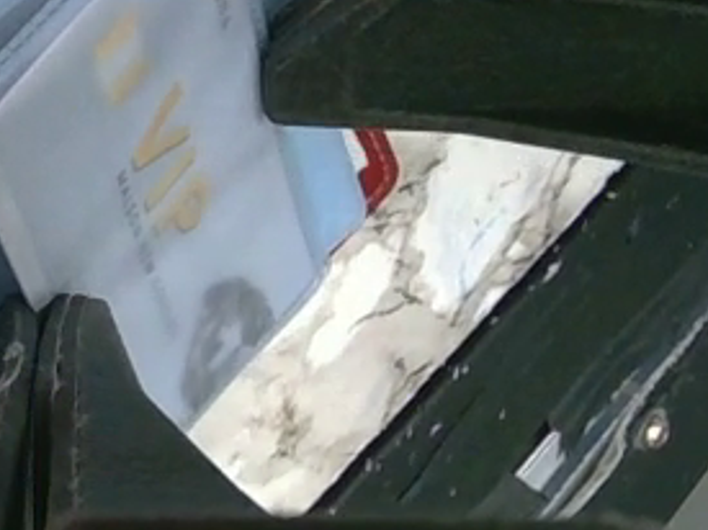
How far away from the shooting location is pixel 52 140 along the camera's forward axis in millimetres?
139

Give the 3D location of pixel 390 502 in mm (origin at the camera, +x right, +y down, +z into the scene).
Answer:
(7, 53, 261)

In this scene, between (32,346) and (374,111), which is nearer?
(32,346)

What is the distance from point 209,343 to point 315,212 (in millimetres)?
30

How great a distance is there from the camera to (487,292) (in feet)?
0.858

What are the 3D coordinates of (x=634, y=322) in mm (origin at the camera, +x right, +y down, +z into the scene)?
(70, 14, 314)

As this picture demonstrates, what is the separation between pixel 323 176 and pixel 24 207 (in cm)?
6.5

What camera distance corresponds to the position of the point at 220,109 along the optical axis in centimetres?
16.5

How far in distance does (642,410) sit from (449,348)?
9.3 centimetres

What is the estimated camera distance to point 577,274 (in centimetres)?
28.7

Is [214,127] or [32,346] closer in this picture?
[32,346]

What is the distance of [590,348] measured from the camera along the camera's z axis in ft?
0.994

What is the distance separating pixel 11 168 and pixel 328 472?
0.404ft

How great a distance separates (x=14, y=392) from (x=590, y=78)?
0.098m

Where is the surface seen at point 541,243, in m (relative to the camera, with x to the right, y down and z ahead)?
(0.041, -0.006, 0.270)

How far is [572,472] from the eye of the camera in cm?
31.3

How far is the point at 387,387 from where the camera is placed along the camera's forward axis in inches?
9.61

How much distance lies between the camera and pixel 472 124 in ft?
0.554

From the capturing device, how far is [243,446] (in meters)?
0.216
